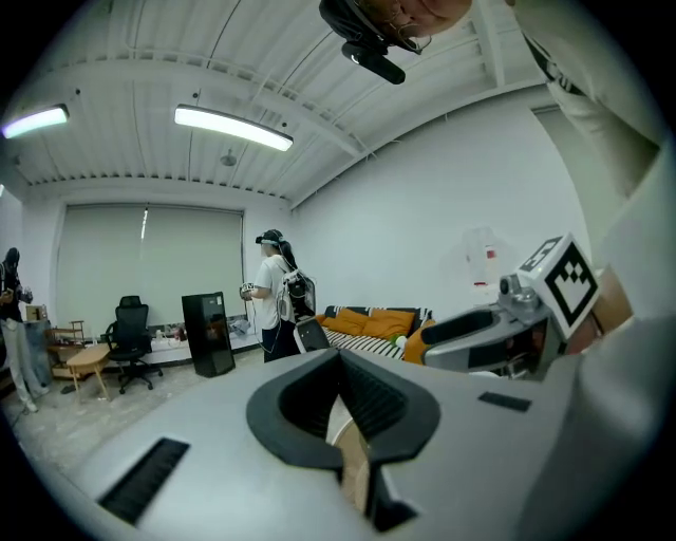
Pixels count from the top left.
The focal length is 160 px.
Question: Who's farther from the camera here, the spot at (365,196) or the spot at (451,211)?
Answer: the spot at (365,196)

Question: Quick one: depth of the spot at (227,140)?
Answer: 4.9 ft

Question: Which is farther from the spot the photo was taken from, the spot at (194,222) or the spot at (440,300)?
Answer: the spot at (194,222)

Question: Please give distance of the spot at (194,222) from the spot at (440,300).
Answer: 13.0 ft

